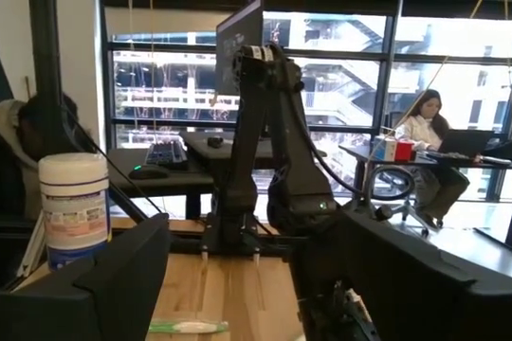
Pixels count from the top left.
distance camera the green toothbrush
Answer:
16.9 inches
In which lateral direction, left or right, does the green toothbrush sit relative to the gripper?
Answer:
Left
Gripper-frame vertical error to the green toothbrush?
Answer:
Down by 11.9 inches
